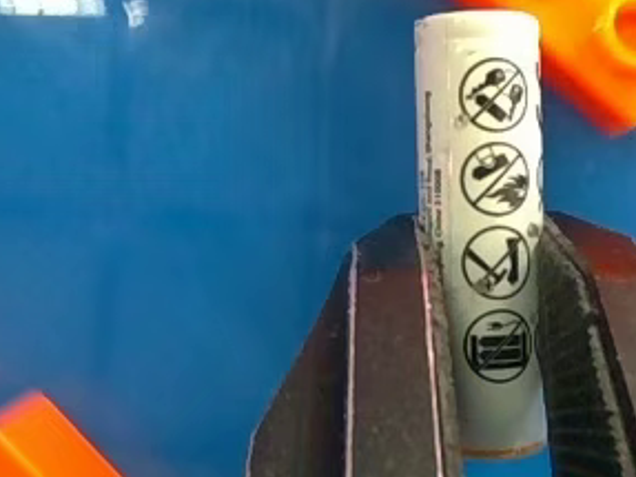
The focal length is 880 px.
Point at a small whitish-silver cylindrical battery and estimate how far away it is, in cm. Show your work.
Location: (477, 58)
Opposite edges: (477, 11), (486, 453)
Apparent span = √((486 - 477)² + (453 - 11)²) = 442 px
Real span ≈ 4.7 cm
Distance from the camera = focal length · real span / apparent span = 880 · 4.7 / 442 = 9.4 cm
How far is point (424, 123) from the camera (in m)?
0.094
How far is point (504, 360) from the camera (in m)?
0.092
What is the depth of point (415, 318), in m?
0.075
